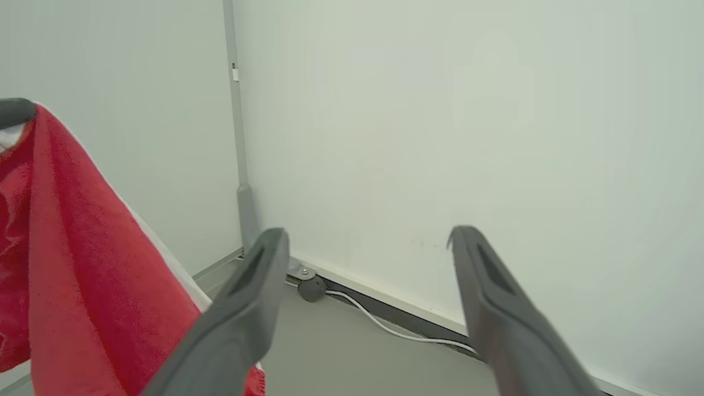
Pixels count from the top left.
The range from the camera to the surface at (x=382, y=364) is 0.692 metres.
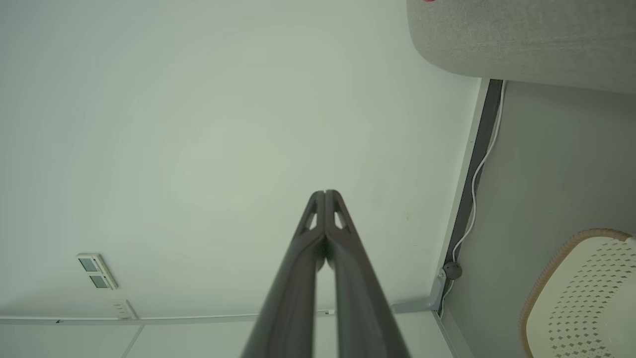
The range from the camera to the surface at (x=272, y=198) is 0.680 metres.
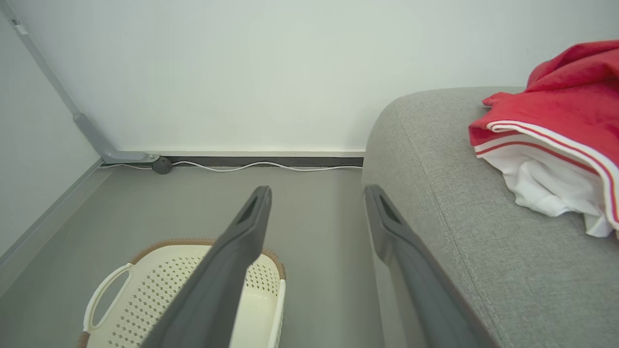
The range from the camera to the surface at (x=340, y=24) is 0.486 metres.
